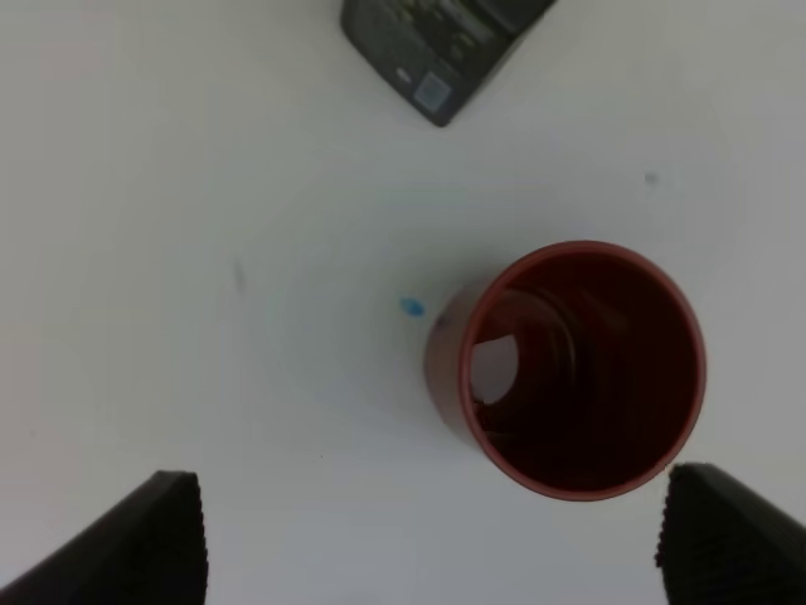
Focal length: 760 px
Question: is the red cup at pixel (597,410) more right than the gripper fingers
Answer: Yep.

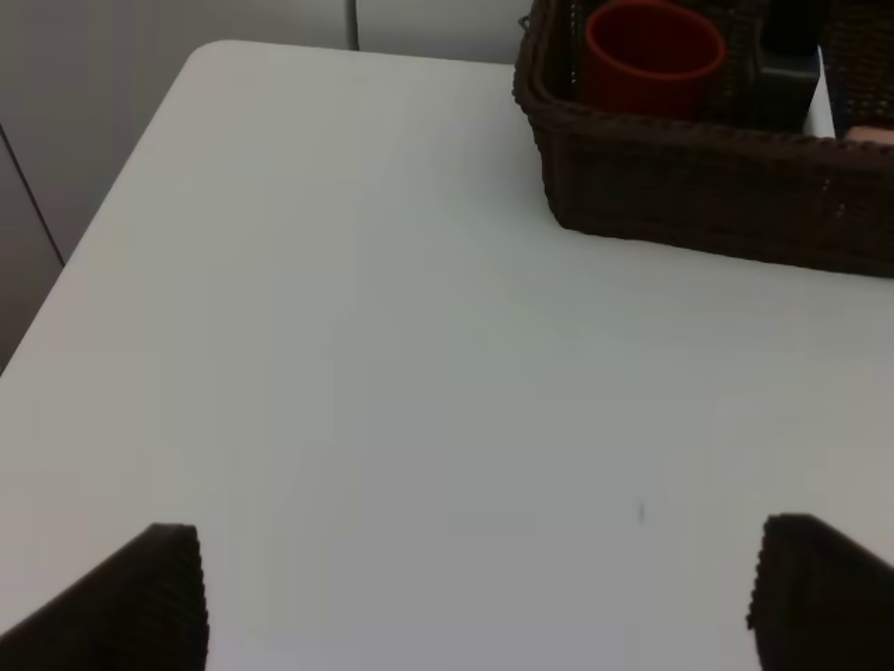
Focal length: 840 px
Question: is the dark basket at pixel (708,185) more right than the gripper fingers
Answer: Yep.

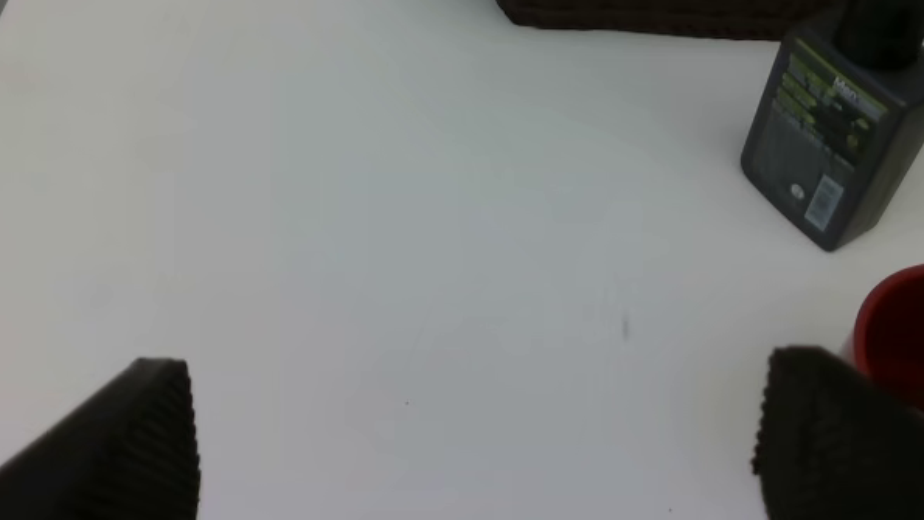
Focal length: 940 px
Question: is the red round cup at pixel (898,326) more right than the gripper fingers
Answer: Yep.

